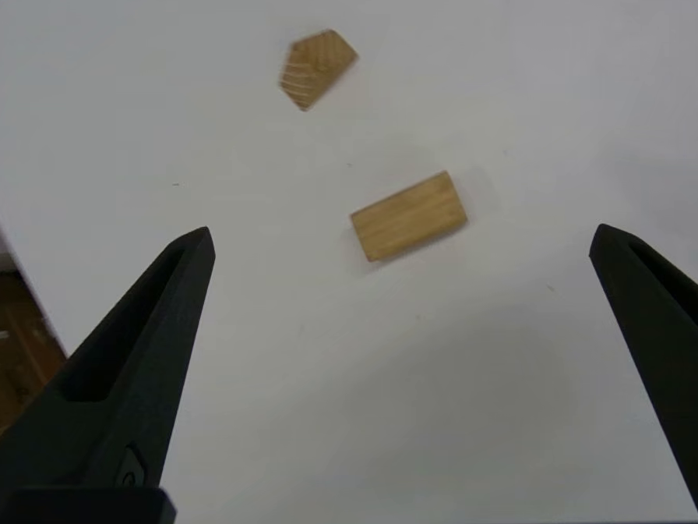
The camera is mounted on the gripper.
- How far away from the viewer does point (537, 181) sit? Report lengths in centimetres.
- Close to 28.9 centimetres.
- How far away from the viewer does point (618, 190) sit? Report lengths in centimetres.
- Close to 27.8 centimetres.
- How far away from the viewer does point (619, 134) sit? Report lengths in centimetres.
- Close to 27.7 centimetres.
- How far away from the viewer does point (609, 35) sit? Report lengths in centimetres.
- Close to 27.6 centimetres.
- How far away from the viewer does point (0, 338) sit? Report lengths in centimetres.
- Close to 105.5 centimetres.
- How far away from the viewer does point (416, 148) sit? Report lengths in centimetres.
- Close to 30.5 centimetres.
